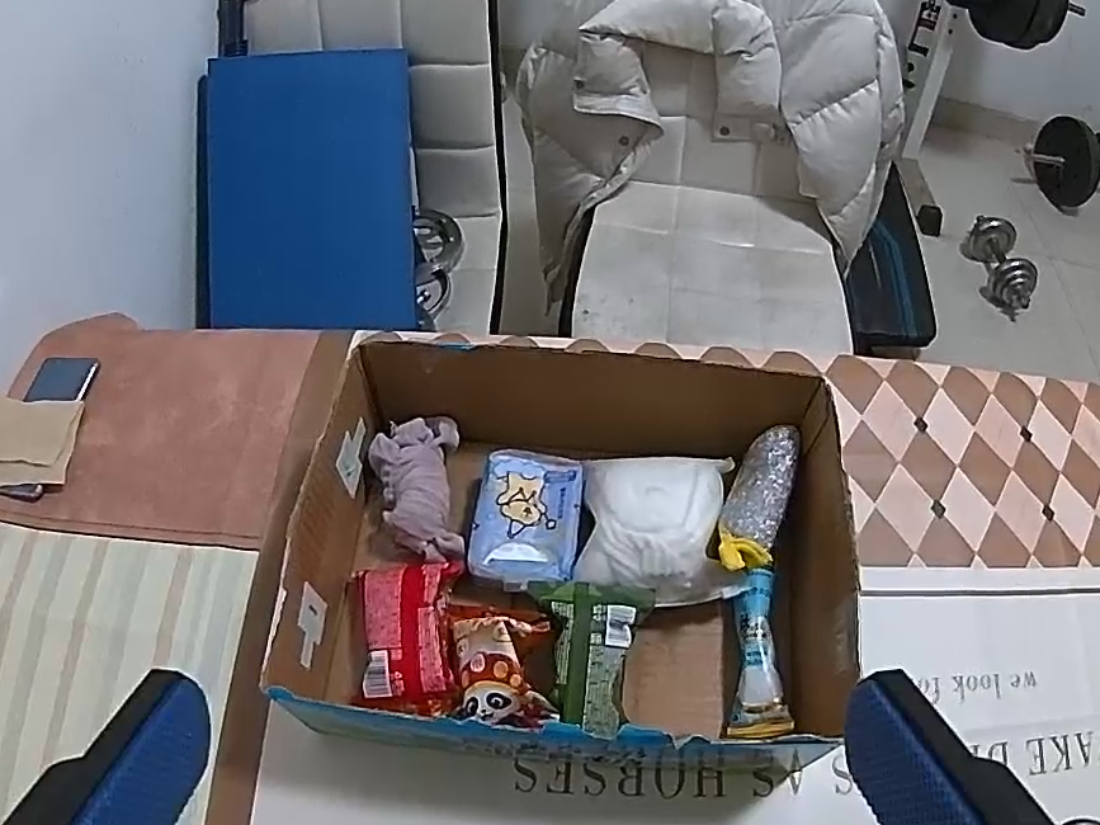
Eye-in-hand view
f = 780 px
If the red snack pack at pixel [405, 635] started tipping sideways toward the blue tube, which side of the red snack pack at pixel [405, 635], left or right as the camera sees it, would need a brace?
Right.
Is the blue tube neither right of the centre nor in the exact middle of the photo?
No.
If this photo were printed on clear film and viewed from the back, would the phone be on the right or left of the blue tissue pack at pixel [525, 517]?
Right.
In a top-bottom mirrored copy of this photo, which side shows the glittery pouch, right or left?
Right.
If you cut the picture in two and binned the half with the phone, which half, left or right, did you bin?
Left.
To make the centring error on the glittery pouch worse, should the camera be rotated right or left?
Left.
